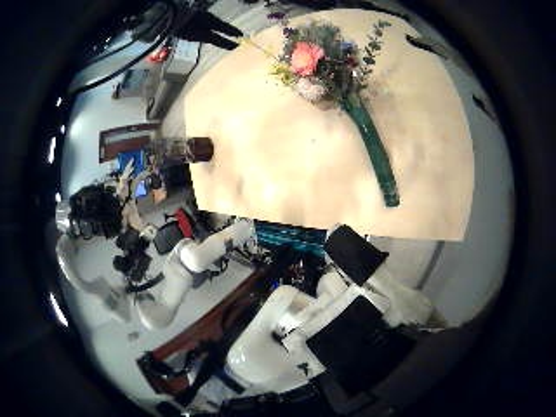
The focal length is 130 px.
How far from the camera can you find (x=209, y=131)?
521 millimetres

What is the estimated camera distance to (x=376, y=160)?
0.214 m

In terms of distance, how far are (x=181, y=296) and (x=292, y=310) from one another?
0.402 metres

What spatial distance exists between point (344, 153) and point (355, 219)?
0.171 m

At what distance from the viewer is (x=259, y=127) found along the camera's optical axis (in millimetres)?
380

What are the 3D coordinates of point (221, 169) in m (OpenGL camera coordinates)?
(-0.231, 0.157, -0.542)

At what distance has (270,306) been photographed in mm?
185

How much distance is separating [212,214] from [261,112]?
2075mm

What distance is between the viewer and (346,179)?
29.5cm

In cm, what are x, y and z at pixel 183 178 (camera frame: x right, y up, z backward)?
(-146.7, 43.6, -182.7)

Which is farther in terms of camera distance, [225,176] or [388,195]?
[225,176]

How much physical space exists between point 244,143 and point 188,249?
16.82 inches

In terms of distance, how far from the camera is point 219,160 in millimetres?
531

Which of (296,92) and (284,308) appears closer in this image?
(284,308)

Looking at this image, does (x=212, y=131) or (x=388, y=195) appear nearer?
(x=388, y=195)

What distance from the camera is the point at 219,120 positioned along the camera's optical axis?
46.7 centimetres

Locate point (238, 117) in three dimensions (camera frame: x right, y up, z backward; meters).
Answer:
(-0.127, 0.320, -0.411)

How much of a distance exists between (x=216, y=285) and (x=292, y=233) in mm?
1884

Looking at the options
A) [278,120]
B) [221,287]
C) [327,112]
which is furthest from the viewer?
[221,287]

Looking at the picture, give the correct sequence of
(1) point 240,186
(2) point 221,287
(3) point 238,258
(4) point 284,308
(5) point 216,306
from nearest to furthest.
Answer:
(4) point 284,308
(1) point 240,186
(5) point 216,306
(2) point 221,287
(3) point 238,258

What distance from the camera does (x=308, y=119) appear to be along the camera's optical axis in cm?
29.6

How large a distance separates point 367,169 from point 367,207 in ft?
0.310

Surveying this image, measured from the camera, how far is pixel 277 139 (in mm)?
363
